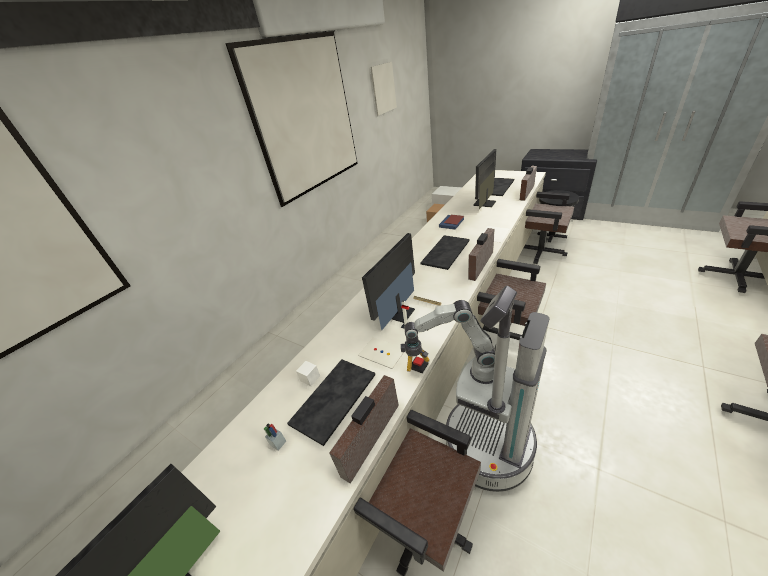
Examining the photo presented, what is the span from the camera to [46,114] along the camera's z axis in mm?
1908

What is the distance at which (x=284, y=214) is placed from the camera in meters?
3.524

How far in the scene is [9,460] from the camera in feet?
6.873

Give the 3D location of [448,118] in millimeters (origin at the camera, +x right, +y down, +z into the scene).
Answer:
(1085, -2851, 5609)

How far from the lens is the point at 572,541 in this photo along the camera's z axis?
6.132 feet

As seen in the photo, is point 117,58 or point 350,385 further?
point 117,58

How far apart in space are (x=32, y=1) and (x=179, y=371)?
8.296 ft

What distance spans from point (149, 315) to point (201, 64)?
196.7 cm

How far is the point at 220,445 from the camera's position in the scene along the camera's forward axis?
1.791 meters

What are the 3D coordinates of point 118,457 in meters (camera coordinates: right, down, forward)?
(-2.103, 1.342, 2.641)

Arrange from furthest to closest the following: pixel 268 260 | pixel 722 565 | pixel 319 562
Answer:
pixel 268 260 > pixel 722 565 > pixel 319 562

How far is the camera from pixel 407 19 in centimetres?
460.9

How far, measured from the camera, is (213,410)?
2.932m

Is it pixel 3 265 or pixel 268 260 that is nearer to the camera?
pixel 3 265

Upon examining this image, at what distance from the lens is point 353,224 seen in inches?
180.14

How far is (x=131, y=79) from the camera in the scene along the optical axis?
219.9 cm

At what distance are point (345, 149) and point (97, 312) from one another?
295.1 cm

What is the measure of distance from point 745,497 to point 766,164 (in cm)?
422.2

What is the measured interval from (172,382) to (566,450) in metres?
3.141

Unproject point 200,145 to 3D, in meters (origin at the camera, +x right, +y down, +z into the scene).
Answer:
(-1.462, -1.135, 2.657)

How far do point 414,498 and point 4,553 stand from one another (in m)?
2.758

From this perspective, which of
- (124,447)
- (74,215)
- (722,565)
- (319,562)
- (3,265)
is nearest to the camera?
(319,562)

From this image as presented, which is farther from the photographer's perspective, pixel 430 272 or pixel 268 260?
pixel 268 260
